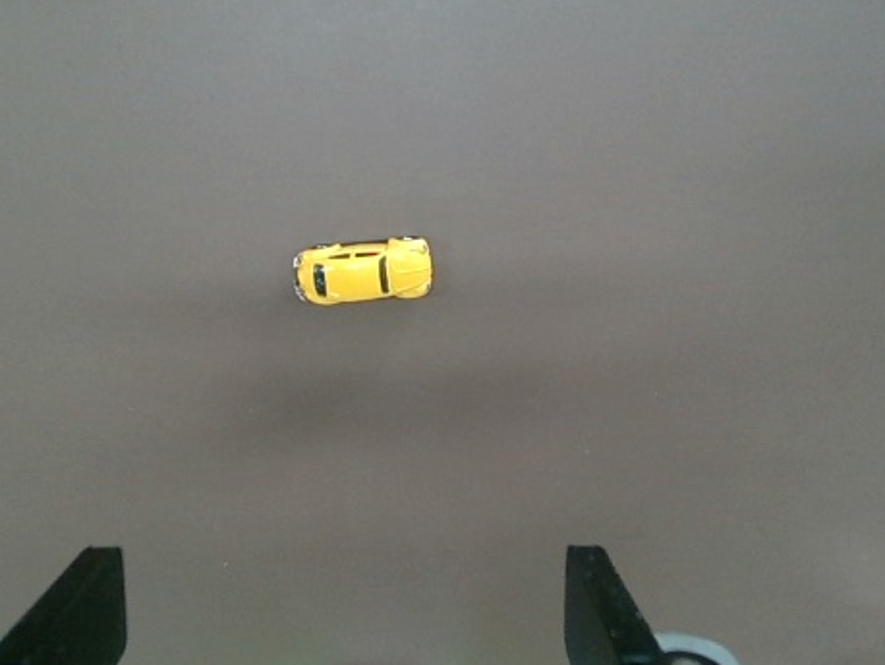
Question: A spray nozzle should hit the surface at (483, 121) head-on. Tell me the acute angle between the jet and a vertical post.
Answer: approx. 0 deg

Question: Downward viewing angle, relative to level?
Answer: approx. 72 deg

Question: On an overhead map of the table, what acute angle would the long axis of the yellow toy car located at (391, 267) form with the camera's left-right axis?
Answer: approx. 3 deg

